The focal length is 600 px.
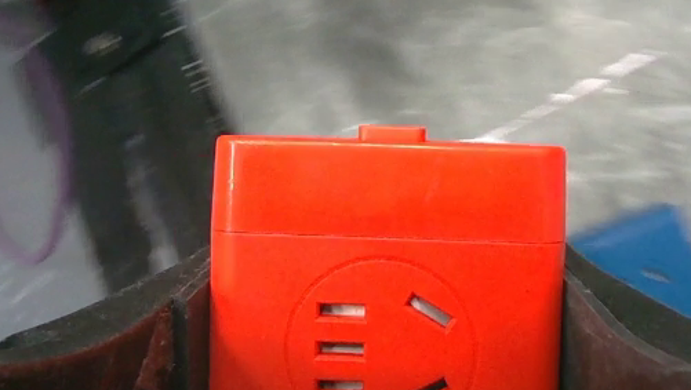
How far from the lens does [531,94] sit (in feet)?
0.930

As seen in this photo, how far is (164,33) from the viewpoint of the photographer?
14.75 inches

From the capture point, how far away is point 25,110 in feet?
1.383

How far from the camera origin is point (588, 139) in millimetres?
273

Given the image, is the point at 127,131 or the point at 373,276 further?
the point at 127,131

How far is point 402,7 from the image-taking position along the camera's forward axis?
31.1 centimetres

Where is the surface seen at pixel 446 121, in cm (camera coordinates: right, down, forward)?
(5.2, -3.8, 30.3)

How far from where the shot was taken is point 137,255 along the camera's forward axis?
38.2 centimetres

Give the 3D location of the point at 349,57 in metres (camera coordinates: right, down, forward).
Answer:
(0.003, -0.075, 0.325)

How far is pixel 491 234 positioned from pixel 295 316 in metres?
0.034

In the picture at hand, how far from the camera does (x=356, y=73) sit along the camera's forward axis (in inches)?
12.74

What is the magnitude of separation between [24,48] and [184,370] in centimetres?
39.8

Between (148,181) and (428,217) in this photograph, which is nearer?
(428,217)

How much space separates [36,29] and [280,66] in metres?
0.187

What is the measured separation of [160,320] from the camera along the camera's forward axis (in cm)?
8.8

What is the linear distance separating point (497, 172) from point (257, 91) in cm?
27.3

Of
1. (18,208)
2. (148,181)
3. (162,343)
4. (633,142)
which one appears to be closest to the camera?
(162,343)

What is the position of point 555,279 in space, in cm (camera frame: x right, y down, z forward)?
(3.4, 1.4, 9.4)

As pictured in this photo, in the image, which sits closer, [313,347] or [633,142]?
[313,347]

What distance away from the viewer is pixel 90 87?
39.8 centimetres

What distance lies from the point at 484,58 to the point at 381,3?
6.6 cm

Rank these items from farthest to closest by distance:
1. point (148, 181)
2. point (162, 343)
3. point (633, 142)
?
1. point (148, 181)
2. point (633, 142)
3. point (162, 343)

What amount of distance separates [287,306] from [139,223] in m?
0.304
